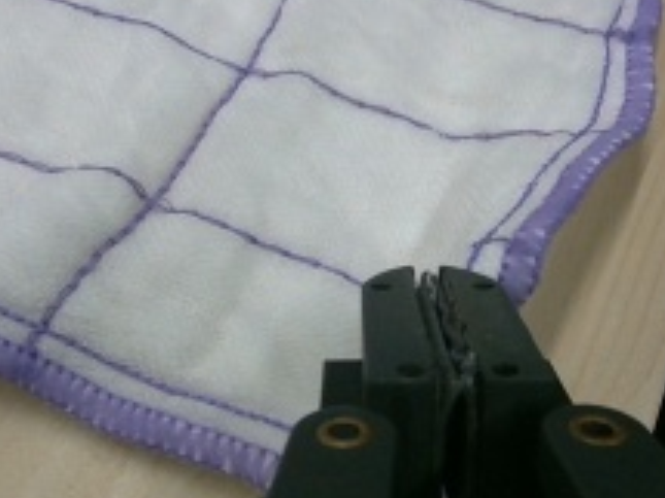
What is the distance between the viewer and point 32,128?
150 millimetres

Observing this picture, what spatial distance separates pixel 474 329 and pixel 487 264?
44mm

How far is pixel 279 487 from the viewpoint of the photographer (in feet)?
0.198

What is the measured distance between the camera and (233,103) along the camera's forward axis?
15.7 cm

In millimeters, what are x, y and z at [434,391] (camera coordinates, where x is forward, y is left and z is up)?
(74, -12, -16)

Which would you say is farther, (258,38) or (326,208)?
(258,38)

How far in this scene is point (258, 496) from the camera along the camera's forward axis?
0.112 metres

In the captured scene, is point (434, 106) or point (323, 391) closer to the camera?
point (323, 391)

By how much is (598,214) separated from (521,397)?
86mm

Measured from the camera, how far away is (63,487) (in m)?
0.110

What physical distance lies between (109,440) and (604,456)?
0.275 ft

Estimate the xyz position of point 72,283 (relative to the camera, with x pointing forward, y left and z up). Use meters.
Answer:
(0.131, 0.049, -0.007)

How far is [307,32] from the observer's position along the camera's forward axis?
0.171 metres

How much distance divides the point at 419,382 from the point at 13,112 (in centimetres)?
12.0

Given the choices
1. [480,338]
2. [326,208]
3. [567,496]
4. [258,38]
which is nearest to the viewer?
[567,496]

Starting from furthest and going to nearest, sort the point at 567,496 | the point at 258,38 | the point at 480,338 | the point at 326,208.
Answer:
1. the point at 258,38
2. the point at 326,208
3. the point at 480,338
4. the point at 567,496

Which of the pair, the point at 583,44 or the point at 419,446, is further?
the point at 583,44

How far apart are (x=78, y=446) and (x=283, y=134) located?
7.7 centimetres

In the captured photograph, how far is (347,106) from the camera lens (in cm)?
15.8

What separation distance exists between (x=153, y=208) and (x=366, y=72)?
0.062 meters

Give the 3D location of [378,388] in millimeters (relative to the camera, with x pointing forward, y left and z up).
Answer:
(74, -5, -16)

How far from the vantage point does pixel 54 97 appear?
0.510ft

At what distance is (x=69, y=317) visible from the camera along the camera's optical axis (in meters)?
0.127
